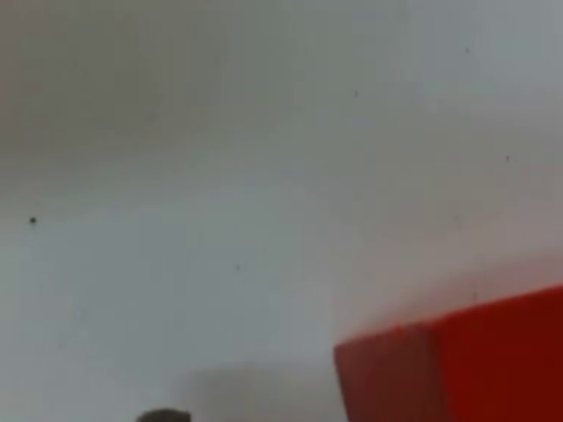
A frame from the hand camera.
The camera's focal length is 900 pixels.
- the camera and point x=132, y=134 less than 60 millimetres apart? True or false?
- false
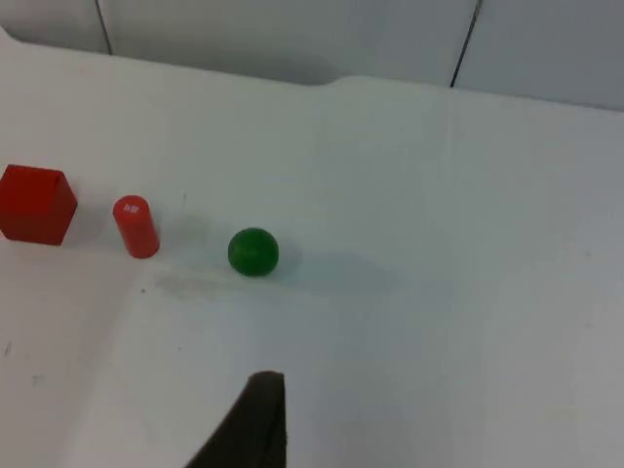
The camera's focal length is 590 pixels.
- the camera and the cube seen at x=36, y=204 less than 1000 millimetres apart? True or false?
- true
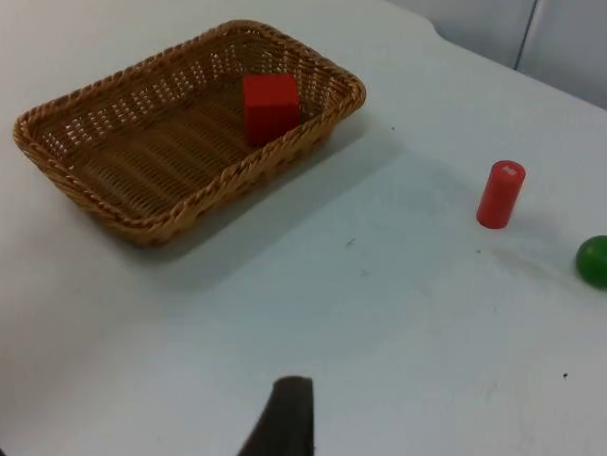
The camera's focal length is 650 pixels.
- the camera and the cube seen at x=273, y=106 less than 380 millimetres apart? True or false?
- false
